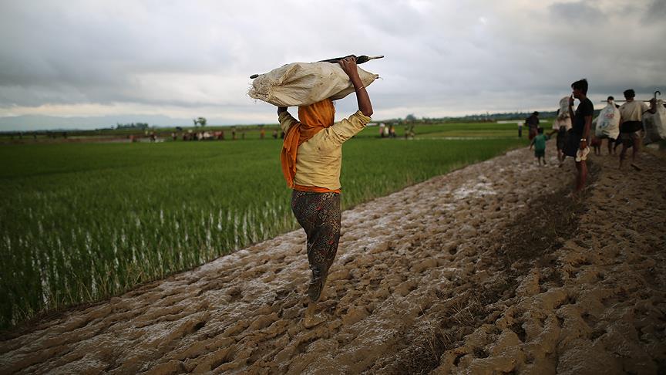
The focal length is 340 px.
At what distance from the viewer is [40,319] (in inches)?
132

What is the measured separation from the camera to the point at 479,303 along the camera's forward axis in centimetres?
261

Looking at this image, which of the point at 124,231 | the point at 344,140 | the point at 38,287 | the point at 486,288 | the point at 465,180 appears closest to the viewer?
the point at 344,140

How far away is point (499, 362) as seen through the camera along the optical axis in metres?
1.92

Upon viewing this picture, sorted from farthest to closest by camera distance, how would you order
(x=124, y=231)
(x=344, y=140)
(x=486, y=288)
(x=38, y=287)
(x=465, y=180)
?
(x=465, y=180), (x=124, y=231), (x=38, y=287), (x=486, y=288), (x=344, y=140)

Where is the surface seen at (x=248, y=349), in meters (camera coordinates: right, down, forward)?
(-0.63, 1.21, 2.54)

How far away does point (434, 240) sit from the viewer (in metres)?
4.37

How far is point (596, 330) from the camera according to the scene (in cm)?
206

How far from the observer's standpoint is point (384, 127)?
1524 inches

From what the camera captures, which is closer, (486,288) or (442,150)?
(486,288)

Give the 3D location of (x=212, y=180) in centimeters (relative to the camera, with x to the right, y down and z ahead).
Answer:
(-392, -24, 1098)

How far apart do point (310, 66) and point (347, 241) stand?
9.96 feet

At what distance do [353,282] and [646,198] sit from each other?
421 cm

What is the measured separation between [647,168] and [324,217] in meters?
7.63

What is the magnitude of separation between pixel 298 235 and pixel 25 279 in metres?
3.45

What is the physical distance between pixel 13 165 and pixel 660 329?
76.1 feet

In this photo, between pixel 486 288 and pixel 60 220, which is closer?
pixel 486 288

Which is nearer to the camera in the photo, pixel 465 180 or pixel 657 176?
pixel 657 176

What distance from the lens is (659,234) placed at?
3.26 metres

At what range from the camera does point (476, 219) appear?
5031 mm

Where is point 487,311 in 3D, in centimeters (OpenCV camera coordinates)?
(113, 90, 247)

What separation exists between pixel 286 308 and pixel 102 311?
1.89 m

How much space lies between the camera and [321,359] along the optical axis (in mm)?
2328
